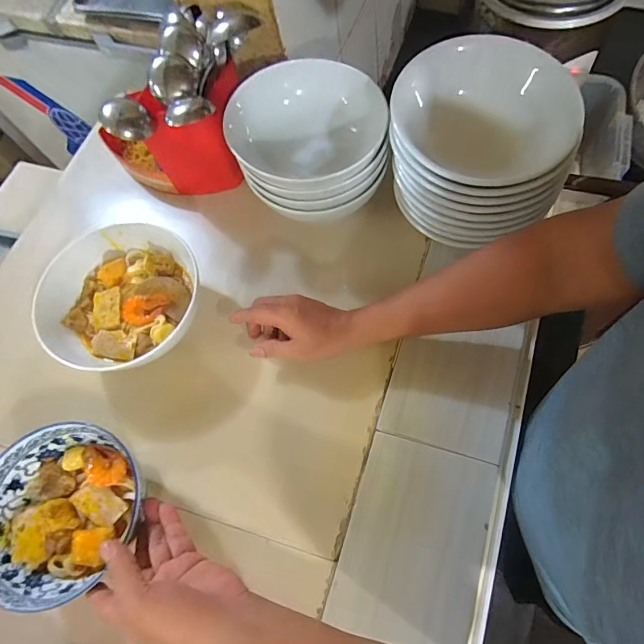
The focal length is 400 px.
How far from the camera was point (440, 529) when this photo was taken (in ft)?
1.374

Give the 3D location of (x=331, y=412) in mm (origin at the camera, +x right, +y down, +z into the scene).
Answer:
(17, 115, 491)

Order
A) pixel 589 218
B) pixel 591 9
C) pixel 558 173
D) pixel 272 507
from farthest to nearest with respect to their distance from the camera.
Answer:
pixel 591 9 > pixel 272 507 > pixel 558 173 > pixel 589 218

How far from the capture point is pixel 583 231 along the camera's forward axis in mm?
321

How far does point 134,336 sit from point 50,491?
0.189 meters

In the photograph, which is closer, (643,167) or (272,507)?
(272,507)

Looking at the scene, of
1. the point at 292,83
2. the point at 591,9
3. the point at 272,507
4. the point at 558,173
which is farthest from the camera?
the point at 591,9

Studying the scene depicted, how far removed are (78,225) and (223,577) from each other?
56.5 cm

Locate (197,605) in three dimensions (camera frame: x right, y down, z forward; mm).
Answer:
(-95, 226, 310)

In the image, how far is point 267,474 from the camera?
1.542 ft

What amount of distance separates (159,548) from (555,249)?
18.00 inches

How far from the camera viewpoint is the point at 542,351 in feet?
2.169

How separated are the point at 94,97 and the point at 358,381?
4.213 ft

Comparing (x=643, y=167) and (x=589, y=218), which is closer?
(x=589, y=218)

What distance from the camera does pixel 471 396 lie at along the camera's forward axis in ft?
1.525

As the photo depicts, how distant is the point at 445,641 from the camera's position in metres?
0.363

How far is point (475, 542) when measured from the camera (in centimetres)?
40.4

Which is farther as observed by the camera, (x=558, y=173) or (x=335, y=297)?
(x=335, y=297)

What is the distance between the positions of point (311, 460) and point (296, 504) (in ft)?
0.167

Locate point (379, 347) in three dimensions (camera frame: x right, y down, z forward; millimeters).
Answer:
(78, 36, 506)

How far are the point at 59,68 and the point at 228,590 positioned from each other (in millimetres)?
1443

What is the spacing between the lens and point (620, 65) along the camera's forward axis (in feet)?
3.750

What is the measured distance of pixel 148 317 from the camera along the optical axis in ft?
1.735
